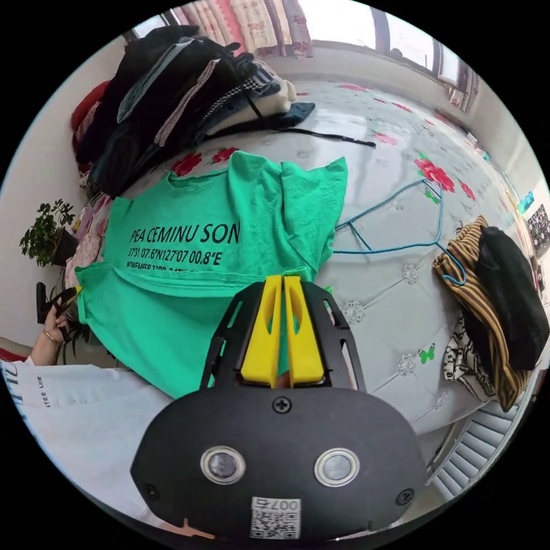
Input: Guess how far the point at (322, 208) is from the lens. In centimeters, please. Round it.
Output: 21 centimeters
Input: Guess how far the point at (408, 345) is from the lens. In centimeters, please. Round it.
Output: 17 centimeters
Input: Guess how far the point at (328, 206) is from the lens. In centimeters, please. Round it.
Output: 21 centimeters
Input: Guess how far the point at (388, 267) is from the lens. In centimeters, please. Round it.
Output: 20 centimeters
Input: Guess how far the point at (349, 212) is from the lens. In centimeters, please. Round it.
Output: 23 centimeters
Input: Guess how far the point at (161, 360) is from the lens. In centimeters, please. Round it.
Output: 20 centimeters
